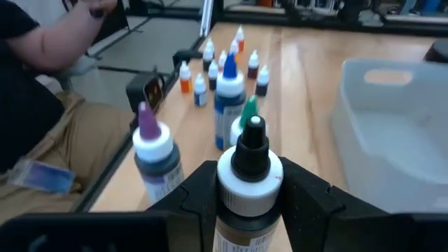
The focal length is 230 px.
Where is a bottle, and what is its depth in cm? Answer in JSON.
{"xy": [157, 154], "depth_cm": 16.0}
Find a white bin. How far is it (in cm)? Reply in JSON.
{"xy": [389, 115], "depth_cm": 33.1}
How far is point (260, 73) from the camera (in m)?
0.347
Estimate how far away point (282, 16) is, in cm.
62.6
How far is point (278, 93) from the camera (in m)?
0.376
